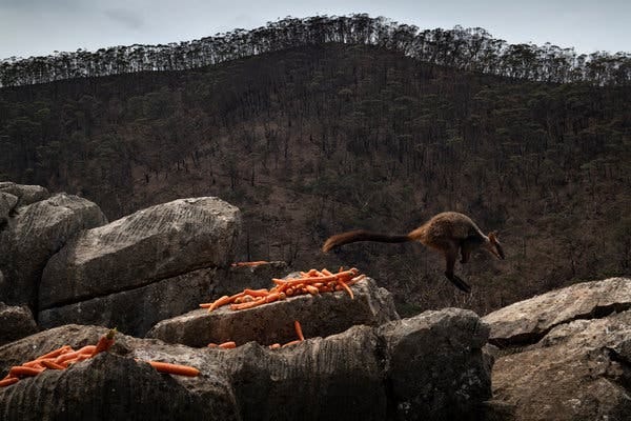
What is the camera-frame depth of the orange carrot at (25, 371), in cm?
498.8
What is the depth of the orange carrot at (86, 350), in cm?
548.8
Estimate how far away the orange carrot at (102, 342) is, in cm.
499.6
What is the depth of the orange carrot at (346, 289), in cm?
793.4
